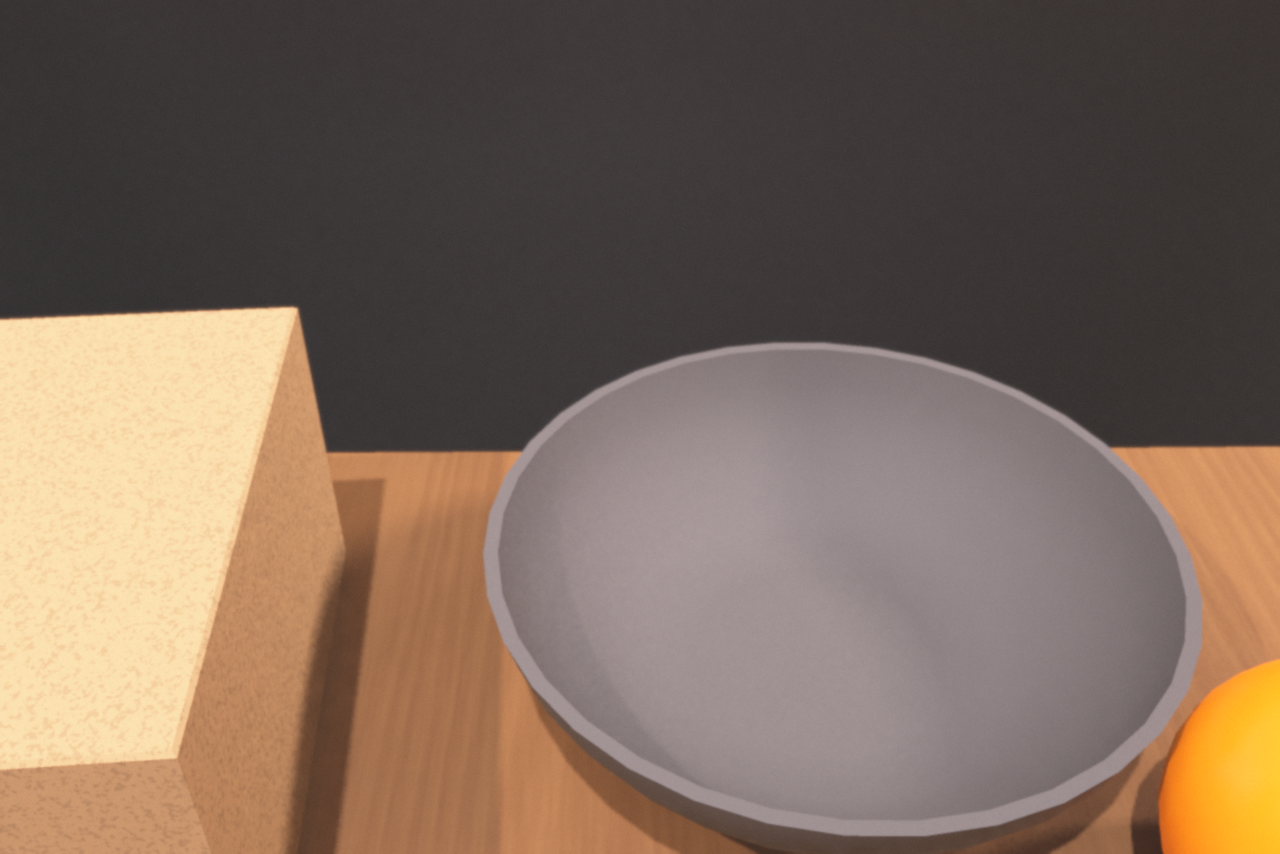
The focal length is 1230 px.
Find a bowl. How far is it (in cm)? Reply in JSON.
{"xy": [841, 597], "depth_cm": 29.6}
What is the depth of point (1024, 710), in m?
0.263
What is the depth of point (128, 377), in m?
0.248
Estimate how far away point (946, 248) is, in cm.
61.1
